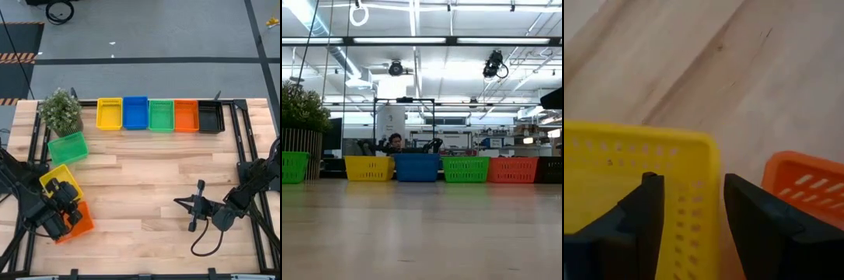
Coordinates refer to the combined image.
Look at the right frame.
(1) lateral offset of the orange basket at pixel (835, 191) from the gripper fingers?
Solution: 79 mm to the right
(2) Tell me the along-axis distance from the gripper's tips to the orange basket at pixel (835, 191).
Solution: 25 mm
